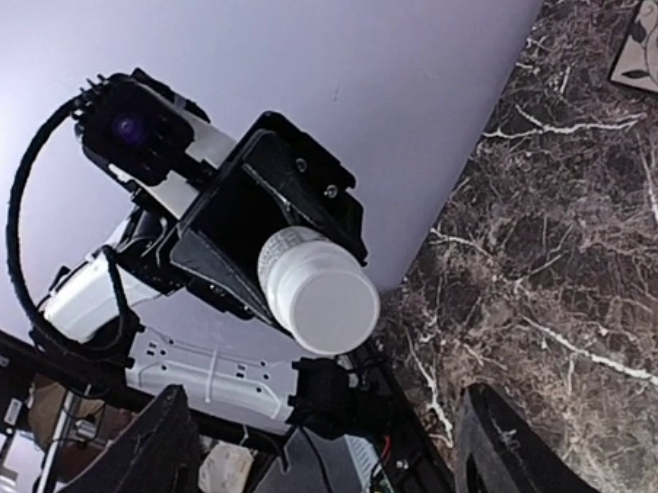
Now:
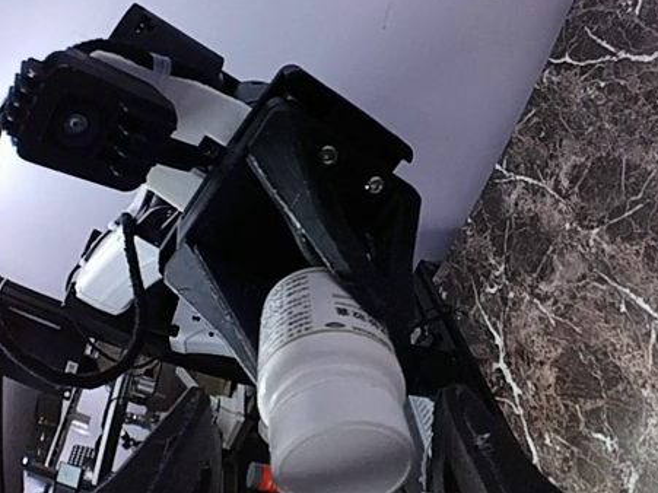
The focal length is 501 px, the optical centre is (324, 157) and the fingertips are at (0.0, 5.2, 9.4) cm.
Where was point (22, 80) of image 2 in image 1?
[97, 86]
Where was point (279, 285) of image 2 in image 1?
[272, 236]
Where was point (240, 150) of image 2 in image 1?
[234, 163]
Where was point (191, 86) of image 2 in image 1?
[196, 121]
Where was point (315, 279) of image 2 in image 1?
[301, 229]
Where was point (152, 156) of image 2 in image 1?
[173, 159]
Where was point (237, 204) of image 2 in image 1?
[230, 202]
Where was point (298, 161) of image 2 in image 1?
[282, 162]
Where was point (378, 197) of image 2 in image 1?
[334, 200]
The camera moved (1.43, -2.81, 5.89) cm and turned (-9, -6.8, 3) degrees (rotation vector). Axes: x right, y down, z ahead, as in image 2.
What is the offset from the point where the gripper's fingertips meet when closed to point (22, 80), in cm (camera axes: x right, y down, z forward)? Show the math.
In image 1: (97, 86)
Lens distortion: too large to triangulate
Depth ~ 13.3 cm
Right of the camera ~ -9.3 cm
Down from the camera ~ -2.3 cm
From the fingertips = (right, down, depth) - fingertips = (-9.3, -2.3, 13.3) - (0.0, 5.2, 9.4) = (-9.3, -7.5, 3.9) cm
Between the fingers? no
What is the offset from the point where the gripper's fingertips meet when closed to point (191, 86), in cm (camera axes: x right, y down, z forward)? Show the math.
In image 1: (196, 121)
Lens distortion: small
With the camera's turn undone = (196, 121) rotated by (9, 6.8, -3) degrees = (252, 47)
Shift in x = 252 - 191 = 61 px
Pixels from centre = 252 - 324 = -72 px
Depth = (focal length * move right - pixels from centre * move ahead) / shift = (501 * 1.43 - (-72) * 5.89) / 61 = (716.43 - (-424.08)) / 61 = 1140.51 / 61 = 18.7 cm
Right of the camera = (x - centre x) * depth / focal length = (191 - 324) * 18.7 / 501 = -5.0 cm
Down from the camera = (y - centre y) * depth / focal length = (86 - 157) * 18.7 / 501 = -2.7 cm
From the fingertips = (right, down, depth) - fingertips = (-5.0, -2.7, 18.7) - (0.0, 5.2, 9.4) = (-5.0, -7.9, 9.3) cm
Between the fingers? no
